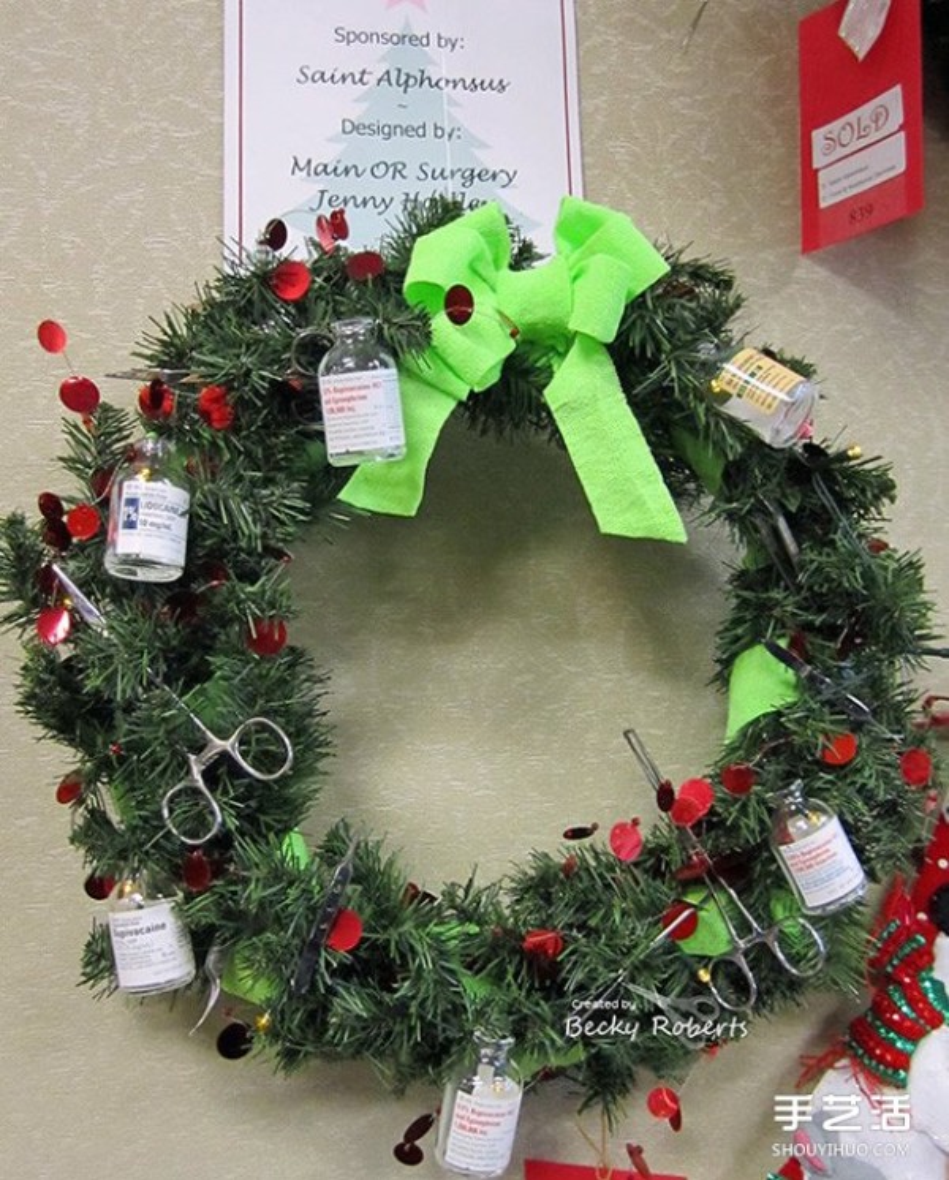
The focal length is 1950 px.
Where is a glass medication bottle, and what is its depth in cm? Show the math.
Pixel: (359, 397)
Edge pixels: (351, 320), (367, 462)
Span in pixels = √((367 − 351)² + (462 − 320)²) = 143 px
True span ≈ 7.5 cm
Distance from the camera = focal length × true span / span in pixels = 1950 × 7.5 / 143 = 102.3 cm
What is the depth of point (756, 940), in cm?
105.7
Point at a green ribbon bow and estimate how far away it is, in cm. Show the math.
Pixel: (552, 326)
Edge pixels: (499, 206), (603, 532)
Span in pixels = √((603 − 499)² + (532 − 206)²) = 342 px
True span ≈ 18.9 cm
Distance from the camera = focal length × true span / span in pixels = 1950 × 18.9 / 342 = 107.8 cm
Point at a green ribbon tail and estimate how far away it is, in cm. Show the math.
Pixel: (609, 448)
Edge pixels: (568, 353), (652, 538)
Span in pixels = √((652 − 568)² + (538 − 353)²) = 203 px
True span ≈ 11.2 cm
Distance from the camera = focal length × true span / span in pixels = 1950 × 11.2 / 203 = 107.6 cm
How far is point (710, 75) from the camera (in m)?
1.26
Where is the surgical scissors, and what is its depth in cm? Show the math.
Pixel: (734, 960)
Edge pixels: (623, 733), (797, 976)
Span in pixels = √((797 − 623)² + (976 − 733)²) = 299 px
True span ≈ 16.3 cm
Distance from the camera = focal length × true span / span in pixels = 1950 × 16.3 / 299 = 106.3 cm
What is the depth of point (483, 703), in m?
1.17
